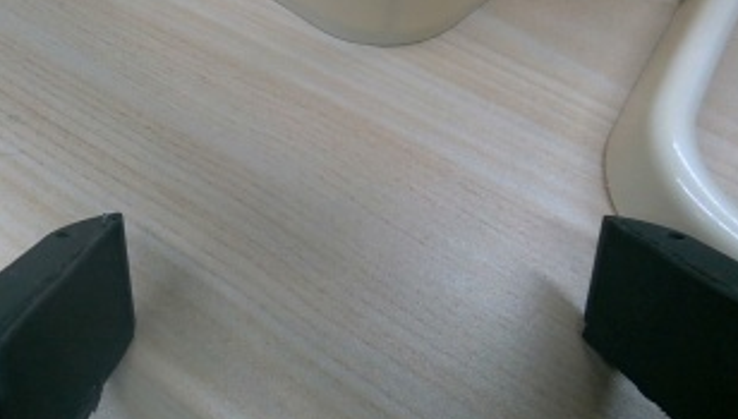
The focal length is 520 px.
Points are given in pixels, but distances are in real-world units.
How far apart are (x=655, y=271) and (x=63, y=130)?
0.391 ft

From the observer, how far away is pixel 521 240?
0.366 feet

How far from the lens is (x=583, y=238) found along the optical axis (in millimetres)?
113

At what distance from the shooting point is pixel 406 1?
0.417ft

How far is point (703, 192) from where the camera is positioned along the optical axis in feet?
0.327

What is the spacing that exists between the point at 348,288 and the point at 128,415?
0.046 metres

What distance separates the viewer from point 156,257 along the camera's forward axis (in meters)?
0.101

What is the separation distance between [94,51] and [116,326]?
3.21 inches

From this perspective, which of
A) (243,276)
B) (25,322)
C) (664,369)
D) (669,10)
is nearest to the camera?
(25,322)

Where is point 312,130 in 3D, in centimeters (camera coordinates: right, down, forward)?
(-1.3, -1.8, 11.9)

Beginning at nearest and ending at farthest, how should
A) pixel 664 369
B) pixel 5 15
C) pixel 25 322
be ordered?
pixel 25 322 < pixel 664 369 < pixel 5 15

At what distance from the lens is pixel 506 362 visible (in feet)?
0.327

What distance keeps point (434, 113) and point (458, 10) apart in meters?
0.033

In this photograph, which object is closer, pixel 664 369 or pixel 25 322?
pixel 25 322

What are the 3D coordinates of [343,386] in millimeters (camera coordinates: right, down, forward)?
(-5, 32, 94)

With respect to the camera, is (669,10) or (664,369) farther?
(669,10)

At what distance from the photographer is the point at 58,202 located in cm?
10.4

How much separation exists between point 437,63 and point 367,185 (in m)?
0.040

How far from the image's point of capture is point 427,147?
12.0cm

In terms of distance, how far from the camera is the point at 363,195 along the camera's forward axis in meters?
0.113

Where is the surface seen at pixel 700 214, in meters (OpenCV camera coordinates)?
(0.059, 0.001, 0.099)

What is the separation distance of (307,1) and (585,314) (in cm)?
9.9

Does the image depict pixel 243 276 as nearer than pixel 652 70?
Yes
